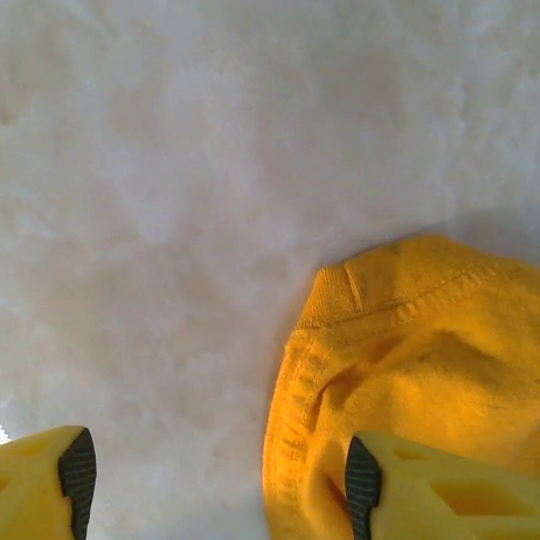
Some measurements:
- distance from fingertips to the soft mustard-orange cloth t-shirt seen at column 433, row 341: 92 millimetres.
